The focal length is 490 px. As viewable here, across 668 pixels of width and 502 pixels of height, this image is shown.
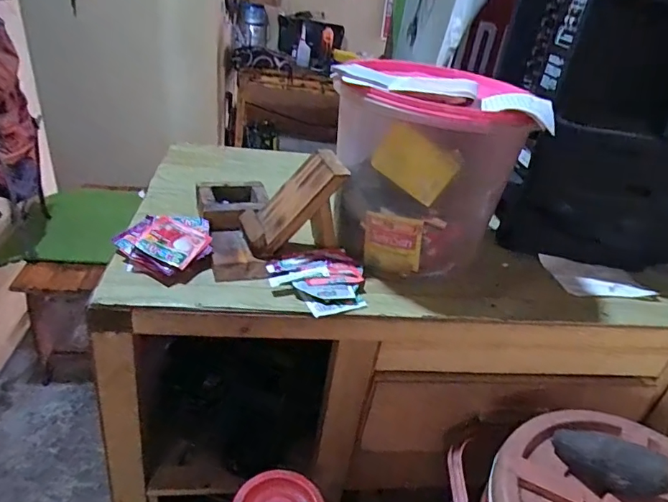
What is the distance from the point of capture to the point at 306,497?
1.753 ft

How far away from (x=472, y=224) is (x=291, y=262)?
9.67 inches

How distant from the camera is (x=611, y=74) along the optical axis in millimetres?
625

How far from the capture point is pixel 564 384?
2.224 feet

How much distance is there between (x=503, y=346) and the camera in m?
0.627

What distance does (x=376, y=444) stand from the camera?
681mm

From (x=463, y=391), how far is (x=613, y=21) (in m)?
0.504

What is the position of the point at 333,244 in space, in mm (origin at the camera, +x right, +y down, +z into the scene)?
(0, -9, 674)

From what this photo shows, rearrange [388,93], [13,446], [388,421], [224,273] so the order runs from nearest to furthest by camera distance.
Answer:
[388,93], [224,273], [388,421], [13,446]

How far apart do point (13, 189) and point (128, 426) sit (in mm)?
1237

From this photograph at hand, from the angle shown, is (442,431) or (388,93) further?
(442,431)

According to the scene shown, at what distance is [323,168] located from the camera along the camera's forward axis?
2.048 feet

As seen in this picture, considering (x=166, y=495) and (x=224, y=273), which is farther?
(x=166, y=495)

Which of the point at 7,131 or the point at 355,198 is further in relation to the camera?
the point at 7,131

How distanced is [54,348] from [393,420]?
1.374m

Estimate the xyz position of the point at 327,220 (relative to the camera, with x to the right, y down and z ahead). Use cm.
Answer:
(-0.8, -4.1, 64.8)

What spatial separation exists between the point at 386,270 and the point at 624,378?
1.233 ft

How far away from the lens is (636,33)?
59.3cm

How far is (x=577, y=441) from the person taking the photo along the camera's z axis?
532 mm

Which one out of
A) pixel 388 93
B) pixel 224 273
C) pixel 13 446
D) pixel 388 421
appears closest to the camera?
pixel 388 93

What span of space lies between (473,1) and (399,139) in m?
0.674

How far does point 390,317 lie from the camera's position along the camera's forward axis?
587 millimetres

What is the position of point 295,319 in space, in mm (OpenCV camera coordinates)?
(-44, 79, 561)
